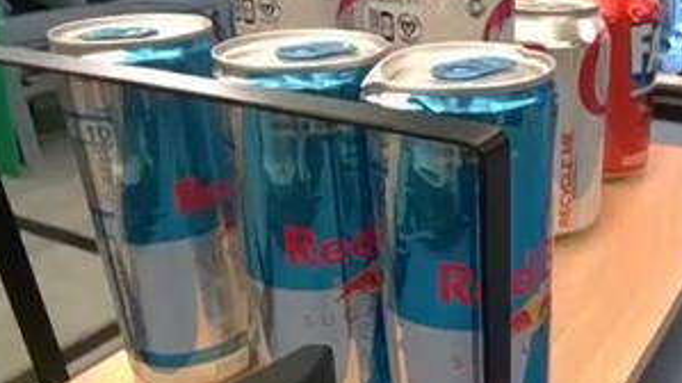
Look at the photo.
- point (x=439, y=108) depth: 7.5 in.
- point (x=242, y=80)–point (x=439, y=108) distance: 2.3 in.
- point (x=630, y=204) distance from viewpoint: 16.8 in.
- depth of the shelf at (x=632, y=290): 13.2 in.
